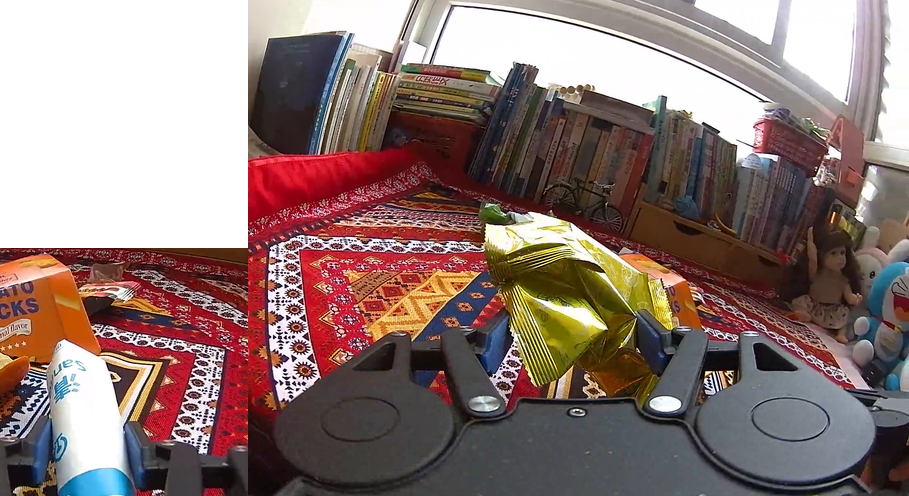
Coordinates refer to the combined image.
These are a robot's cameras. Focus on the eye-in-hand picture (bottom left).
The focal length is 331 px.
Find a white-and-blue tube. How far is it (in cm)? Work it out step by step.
Position in the image: (85, 414)
Opposite edges: (52, 431), (123, 423)
Span in pixels = √((123 - 52)² + (431 - 423)²) = 71 px
Physical span ≈ 2.7 cm
Distance = focal length × physical span / span in pixels = 331 × 2.7 / 71 = 12.6 cm
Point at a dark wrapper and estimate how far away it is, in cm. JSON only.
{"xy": [108, 292], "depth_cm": 31.3}
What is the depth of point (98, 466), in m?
0.10
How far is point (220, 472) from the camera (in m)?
0.08
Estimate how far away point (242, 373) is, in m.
0.24
